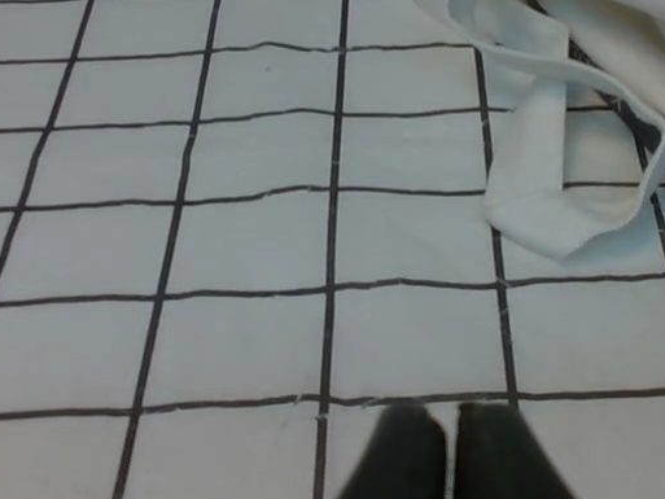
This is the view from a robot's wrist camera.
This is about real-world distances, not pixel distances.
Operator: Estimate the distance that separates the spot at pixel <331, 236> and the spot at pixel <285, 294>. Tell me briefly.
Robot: About 2.6 centimeters, straight-line.
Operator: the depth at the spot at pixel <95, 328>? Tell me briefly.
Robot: Depth: 32.5 centimeters.
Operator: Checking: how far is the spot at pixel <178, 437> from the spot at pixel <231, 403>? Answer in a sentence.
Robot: It's about 1.6 centimeters.
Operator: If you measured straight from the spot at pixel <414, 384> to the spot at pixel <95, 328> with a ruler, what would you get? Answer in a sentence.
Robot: That's roughly 8.9 centimeters.
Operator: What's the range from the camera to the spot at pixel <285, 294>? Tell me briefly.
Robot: Roughly 32.8 centimeters.
